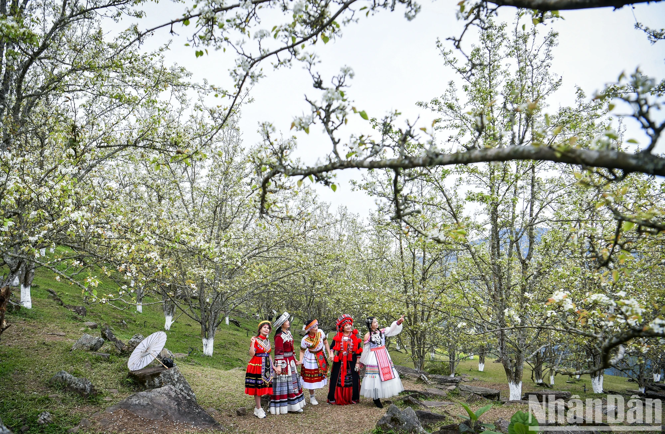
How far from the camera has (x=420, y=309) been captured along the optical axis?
1736cm

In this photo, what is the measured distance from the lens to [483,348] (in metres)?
18.8

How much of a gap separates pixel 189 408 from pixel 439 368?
63.0ft

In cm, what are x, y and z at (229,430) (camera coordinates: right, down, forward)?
(-218, 454, 705)

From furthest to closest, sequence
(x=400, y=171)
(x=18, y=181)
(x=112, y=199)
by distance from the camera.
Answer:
1. (x=112, y=199)
2. (x=18, y=181)
3. (x=400, y=171)

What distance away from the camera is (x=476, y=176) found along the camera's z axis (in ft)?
35.8

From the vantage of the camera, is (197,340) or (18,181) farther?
(197,340)

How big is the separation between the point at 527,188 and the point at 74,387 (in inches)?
538

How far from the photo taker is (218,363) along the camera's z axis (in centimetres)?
1489

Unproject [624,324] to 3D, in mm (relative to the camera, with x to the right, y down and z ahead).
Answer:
(3844, 1409, 4375)

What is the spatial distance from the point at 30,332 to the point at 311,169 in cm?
1229

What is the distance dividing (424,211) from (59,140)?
14.6 m

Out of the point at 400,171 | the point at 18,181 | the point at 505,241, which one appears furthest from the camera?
the point at 505,241

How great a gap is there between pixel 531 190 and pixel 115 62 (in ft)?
40.3

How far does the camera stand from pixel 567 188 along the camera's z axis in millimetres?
10328

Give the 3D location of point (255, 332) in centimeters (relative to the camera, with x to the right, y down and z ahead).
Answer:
(-639, 962, 2773)

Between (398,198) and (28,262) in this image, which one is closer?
(398,198)

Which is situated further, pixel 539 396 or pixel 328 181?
pixel 539 396

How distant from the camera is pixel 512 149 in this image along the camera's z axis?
2.52m

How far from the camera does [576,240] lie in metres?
3.94

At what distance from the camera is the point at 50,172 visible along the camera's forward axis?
22.2 feet

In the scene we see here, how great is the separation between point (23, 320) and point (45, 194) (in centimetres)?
811

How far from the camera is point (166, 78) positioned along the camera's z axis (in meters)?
8.67
